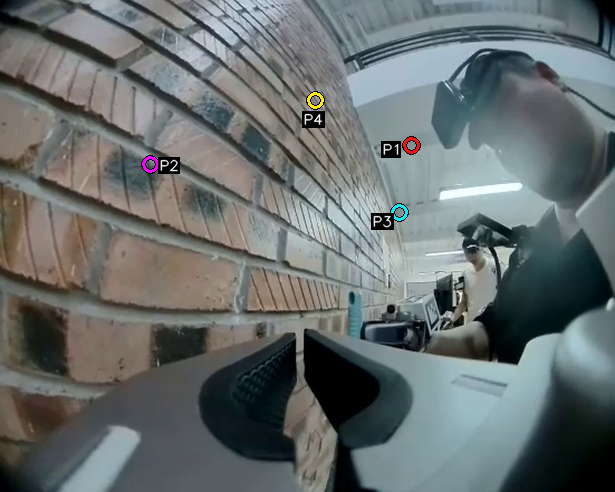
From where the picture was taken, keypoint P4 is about 38.8 centimetres away.
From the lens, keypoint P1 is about 144.0 centimetres away.
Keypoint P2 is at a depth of 9.3 centimetres.
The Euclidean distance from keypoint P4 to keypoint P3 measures 293.6 centimetres.
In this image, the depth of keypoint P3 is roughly 281.5 centimetres.
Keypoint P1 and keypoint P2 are 203.7 centimetres apart.
